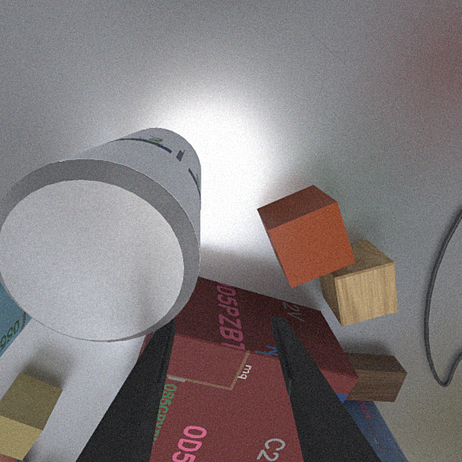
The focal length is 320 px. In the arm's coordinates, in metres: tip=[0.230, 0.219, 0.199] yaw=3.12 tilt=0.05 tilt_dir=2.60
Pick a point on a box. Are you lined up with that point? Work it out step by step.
Box: at (238, 378)
Where the gripper would land: (213, 217)
Gap right in the image ≈ 0.010 m
Gap up in the image ≈ -0.074 m
Image right, in the arm's axes = (cos(yaw), sin(yaw)) = (cos(3.12), sin(3.12)) = (-1.000, 0.022)
Image up, in the arm's axes = (-sin(yaw), cos(yaw)) = (-0.022, -1.000)
Move = gap right × image right + gap up × image up = 0.010 × (-1.000, 0.022) + (-0.074) × (-0.022, -1.000) = (-0.008, 0.074) m
Goal = tip + move = (0.230, 0.219) + (-0.008, 0.074) = (0.222, 0.293) m
Length of the move = √((-0.008)² + 0.074²) = 0.074 m
Lined up (within 0.02 m)? 0.074 ≥ 0.02, so no
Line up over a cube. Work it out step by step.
Cube: at (361, 286)
Where the gripper would land: (213, 217)
Gap right in the image ≈ 0.092 m
Gap up in the image ≈ -0.036 m
Image right, in the arm's axes = (cos(yaw), sin(yaw)) = (cos(3.12), sin(3.12)) = (-1.000, 0.022)
Image up, in the arm's axes = (-sin(yaw), cos(yaw)) = (-0.022, -1.000)
Move = gap right × image right + gap up × image up = 0.092 × (-1.000, 0.022) + (-0.036) × (-0.022, -1.000) = (-0.091, 0.038) m
Goal = tip + move = (0.230, 0.219) + (-0.091, 0.038) = (0.139, 0.257) m
Length of the move = √((-0.091)² + 0.038²) = 0.099 m
Already lined up (within 0.02 m)? 0.099 ≥ 0.02, so no
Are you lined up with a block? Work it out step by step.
Block: at (307, 234)
Where the gripper would land: (213, 217)
Gap right in the image ≈ 0.053 m
Gap up in the image ≈ 0.002 m
Image right, in the arm's axes = (cos(yaw), sin(yaw)) = (cos(3.12), sin(3.12)) = (-1.000, 0.022)
Image up, in the arm's axes = (-sin(yaw), cos(yaw)) = (-0.022, -1.000)
Move = gap right × image right + gap up × image up = 0.053 × (-1.000, 0.022) + 0.002 × (-0.022, -1.000) = (-0.053, -0.001) m
Goal = tip + move = (0.230, 0.219) + (-0.053, -0.001) = (0.177, 0.218) m
Length of the move = √((-0.053)² + (-0.001)²) = 0.053 m
Lined up (within 0.02 m)? 0.053 ≥ 0.02, so no
